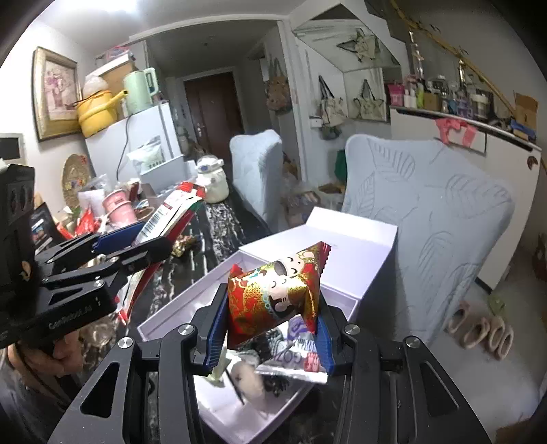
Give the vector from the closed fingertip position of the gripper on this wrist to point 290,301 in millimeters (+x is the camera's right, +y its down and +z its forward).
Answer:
(8, -6, -38)

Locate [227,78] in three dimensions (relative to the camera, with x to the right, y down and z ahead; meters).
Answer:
(-0.749, -2.781, 2.984)

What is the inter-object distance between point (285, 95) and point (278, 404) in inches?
89.26

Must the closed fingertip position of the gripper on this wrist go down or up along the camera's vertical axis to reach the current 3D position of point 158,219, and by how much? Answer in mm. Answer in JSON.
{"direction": "up", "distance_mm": 49}

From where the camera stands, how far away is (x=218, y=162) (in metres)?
0.671

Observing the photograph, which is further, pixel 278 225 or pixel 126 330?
pixel 278 225

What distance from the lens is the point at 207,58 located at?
214.7 centimetres

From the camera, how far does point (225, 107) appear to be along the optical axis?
10.684ft

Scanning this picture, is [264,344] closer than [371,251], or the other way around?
[264,344]

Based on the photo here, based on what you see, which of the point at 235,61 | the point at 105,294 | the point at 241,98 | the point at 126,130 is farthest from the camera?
the point at 241,98

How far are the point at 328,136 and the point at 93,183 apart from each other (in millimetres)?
1993

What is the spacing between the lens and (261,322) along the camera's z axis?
0.094 metres

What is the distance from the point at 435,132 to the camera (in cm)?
90.5

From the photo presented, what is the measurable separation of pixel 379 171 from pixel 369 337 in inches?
18.81

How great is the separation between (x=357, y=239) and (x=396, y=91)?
143.6 cm

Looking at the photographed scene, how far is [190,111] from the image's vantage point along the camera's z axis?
3.092 metres

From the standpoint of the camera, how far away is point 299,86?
156.7 centimetres

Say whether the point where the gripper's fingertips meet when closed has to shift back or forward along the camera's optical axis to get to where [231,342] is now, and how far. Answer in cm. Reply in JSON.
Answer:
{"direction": "back", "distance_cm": 3.1}

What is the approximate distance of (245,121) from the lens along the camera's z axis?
11.452 feet

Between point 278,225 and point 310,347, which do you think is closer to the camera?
point 310,347

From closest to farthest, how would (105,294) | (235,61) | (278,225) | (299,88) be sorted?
(105,294)
(278,225)
(299,88)
(235,61)

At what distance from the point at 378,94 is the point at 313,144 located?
1103 millimetres

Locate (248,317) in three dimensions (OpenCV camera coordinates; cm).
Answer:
(-1.0, 4.0, 9.4)

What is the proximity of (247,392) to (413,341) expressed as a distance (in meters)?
0.167

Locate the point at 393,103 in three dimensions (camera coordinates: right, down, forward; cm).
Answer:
(91.8, -96.0, 113.5)

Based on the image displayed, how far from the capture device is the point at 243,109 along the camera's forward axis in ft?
11.052

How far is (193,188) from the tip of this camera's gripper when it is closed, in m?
0.109
